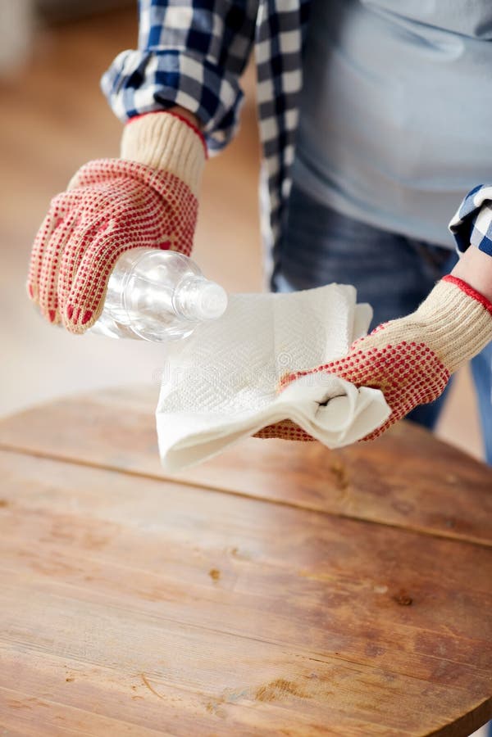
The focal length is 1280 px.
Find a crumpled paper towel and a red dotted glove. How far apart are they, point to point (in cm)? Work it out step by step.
Crumpled paper towel: at (254, 368), depth: about 110.8 cm
Red dotted glove: at (116, 217), depth: about 108.6 cm
Difference in the image plane: about 17.4 cm
Depth difference = 110.8 - 108.6 = 2.2 cm
Total distance = sqrt(difference in the image plane^2 + depth difference^2) = sqrt(17.4^2 + 2.2^2) = 17.5 cm
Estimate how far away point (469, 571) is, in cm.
118.1
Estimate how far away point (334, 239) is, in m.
1.406
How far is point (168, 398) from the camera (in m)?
1.064
